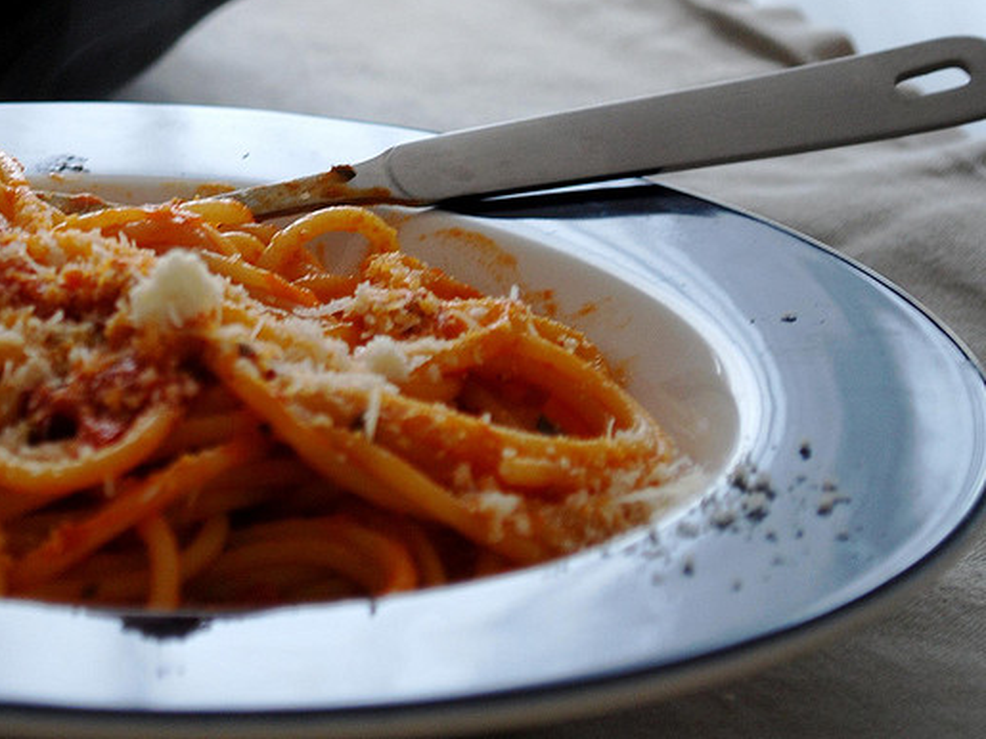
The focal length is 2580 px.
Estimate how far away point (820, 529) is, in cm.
33.7
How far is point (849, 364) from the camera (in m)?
0.382
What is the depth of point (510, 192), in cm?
44.0
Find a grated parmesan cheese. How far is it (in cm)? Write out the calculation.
Location: (175, 291)
Endpoints: (131, 313), (215, 274)
Size in the image = √((215 − 131)² + (313 − 274)²) = 93 px
Real size ≈ 1.3 cm
Distance = focal length × real size ÷ size in the image = 2580 × 1.3 ÷ 93 = 36.1 cm
